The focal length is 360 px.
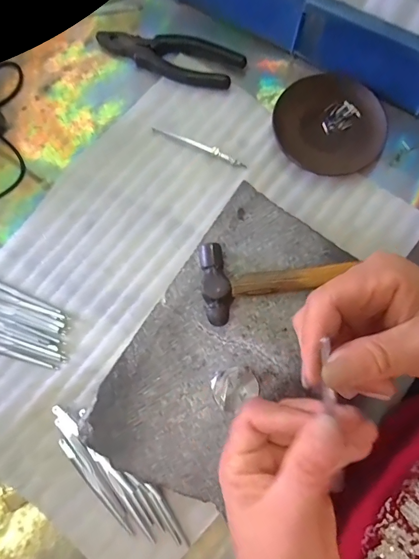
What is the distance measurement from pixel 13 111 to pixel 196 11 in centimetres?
23.9

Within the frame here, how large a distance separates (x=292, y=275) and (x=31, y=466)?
28.3 centimetres

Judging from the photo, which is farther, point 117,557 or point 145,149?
point 145,149

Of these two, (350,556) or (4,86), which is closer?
(350,556)

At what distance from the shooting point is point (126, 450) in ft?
0.89

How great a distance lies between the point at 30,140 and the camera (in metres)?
0.39

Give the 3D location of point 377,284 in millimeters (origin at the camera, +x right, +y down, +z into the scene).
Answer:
(84, 3, 178)

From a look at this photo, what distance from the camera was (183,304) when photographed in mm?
293

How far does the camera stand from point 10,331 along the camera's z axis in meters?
0.34

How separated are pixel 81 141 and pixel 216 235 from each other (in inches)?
7.87

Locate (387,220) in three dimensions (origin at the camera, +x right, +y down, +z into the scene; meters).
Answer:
(0.186, -0.062, 0.373)

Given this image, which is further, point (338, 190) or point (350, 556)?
point (338, 190)

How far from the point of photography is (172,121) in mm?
385

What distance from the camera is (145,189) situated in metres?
0.37

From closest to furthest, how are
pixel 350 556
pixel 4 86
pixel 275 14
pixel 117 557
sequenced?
pixel 350 556
pixel 117 557
pixel 275 14
pixel 4 86

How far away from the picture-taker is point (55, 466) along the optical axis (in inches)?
12.53

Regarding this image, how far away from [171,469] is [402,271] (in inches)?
8.40

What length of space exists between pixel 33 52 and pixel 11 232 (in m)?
0.22

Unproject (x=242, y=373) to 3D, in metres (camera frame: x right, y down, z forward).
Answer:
(0.024, 0.070, 0.264)

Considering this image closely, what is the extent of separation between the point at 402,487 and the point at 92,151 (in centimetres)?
40.3

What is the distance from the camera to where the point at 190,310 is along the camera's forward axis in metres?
0.29

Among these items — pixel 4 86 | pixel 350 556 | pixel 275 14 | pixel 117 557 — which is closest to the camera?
pixel 350 556

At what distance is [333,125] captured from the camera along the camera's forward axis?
38.5cm
